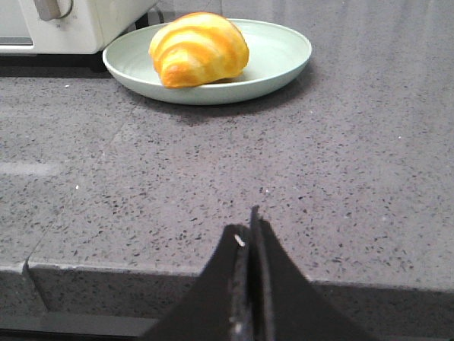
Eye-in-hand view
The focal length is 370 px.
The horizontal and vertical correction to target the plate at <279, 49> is 3.6 cm right and 3.0 cm up.
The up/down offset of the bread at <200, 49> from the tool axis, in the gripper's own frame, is 4.2 cm up.
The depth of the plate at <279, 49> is 40.1 cm.
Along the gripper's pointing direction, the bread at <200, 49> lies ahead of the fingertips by 18.8 cm.
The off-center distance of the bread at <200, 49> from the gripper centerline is 3.4 cm left.
